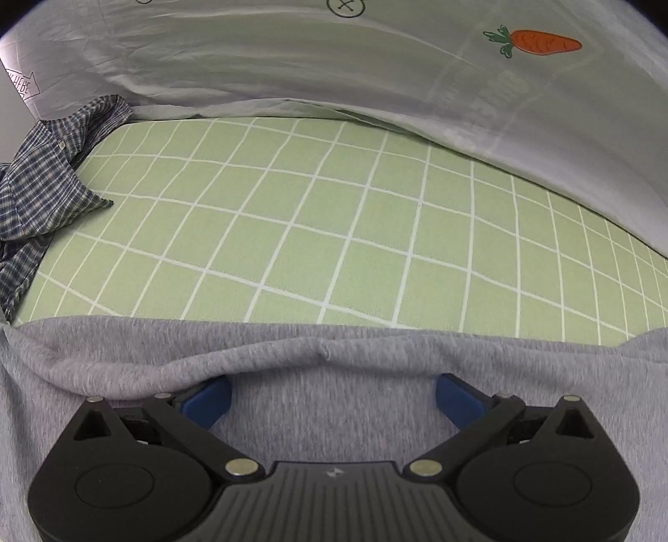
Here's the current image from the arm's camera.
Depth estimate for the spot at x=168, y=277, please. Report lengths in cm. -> 17.6 centimeters
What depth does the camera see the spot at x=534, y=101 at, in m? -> 0.174 meters
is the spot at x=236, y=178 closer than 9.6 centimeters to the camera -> no
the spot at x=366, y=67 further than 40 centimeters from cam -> no
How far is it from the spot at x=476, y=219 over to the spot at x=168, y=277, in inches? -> 8.3 inches
